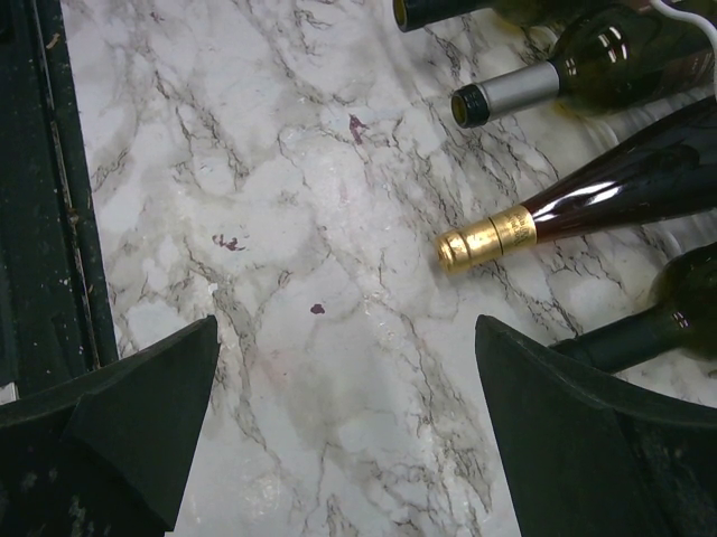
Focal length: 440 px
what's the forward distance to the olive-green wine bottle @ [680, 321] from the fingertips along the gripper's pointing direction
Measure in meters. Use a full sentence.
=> The approach-axis offset between the TCP and the olive-green wine bottle @ [680, 321] is 0.059 meters.
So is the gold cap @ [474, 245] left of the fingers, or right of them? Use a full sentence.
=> To bring the tool in line with the gold cap @ [474, 245], nudge it right.
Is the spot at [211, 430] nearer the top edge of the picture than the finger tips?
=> Nope.
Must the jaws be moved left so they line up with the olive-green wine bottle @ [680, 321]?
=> nope
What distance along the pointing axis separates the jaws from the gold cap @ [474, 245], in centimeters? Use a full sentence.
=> The along-axis distance from the fingertips to the gold cap @ [474, 245] works out to 11.6 centimeters.
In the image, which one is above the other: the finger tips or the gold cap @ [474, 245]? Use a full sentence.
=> In the image, the gold cap @ [474, 245] is above the finger tips.
